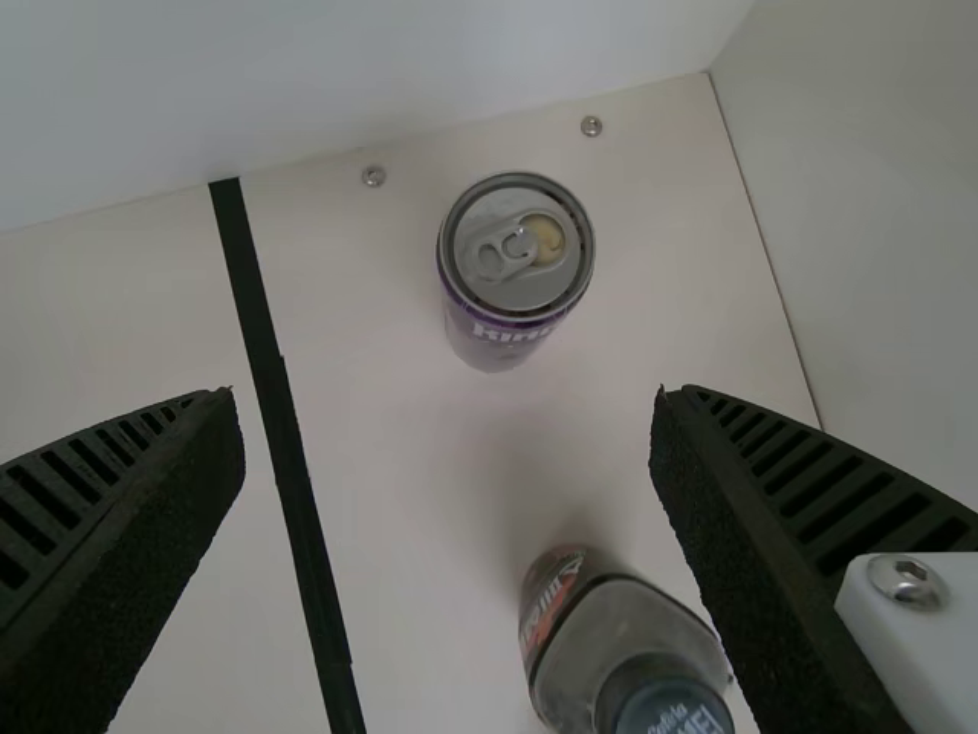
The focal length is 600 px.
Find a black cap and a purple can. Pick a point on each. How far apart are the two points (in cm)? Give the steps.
Black cap: at (653, 695), depth ≈ 18.1 cm
Purple can: at (517, 236), depth ≈ 20.9 cm
Offset across the image ≈ 15.1 cm
Depth offset = 20.9 − 18.1 = 2.8 cm
Straight-line distance = √(offset across the image² + depth offset²) = √(15.1² + 2.8²) = 15.4 cm
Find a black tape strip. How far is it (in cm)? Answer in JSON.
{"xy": [317, 587], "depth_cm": 33.6}
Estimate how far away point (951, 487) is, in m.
0.278
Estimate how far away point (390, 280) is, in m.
0.360
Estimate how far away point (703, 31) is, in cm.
34.3
